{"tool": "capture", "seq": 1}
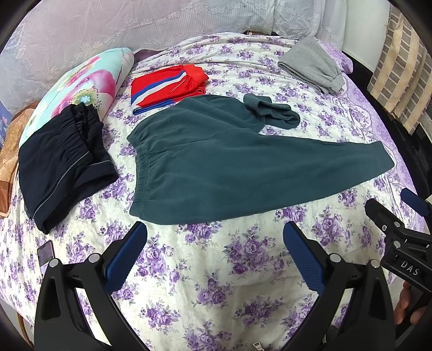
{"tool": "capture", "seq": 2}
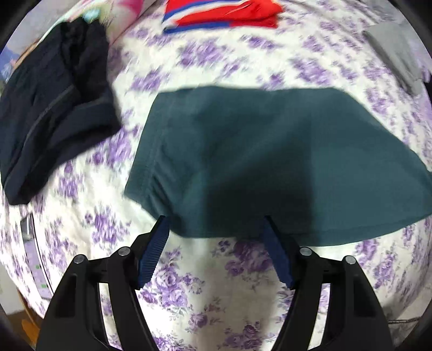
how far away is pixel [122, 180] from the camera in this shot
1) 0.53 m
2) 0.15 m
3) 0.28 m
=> 2)
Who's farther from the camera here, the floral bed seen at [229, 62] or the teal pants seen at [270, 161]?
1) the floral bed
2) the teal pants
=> 1)
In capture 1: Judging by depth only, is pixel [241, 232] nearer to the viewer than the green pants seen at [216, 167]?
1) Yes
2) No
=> 1)
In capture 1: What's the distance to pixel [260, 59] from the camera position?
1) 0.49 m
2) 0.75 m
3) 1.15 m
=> 1)
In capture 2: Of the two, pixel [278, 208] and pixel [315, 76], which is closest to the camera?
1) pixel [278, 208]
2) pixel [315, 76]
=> 1)
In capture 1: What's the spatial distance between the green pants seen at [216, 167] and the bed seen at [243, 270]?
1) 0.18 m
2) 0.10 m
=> 1)
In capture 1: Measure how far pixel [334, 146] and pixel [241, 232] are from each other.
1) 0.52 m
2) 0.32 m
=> 2)
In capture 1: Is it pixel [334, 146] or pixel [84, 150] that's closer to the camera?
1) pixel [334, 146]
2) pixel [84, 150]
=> 2)
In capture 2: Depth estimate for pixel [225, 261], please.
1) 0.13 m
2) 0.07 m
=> 1)
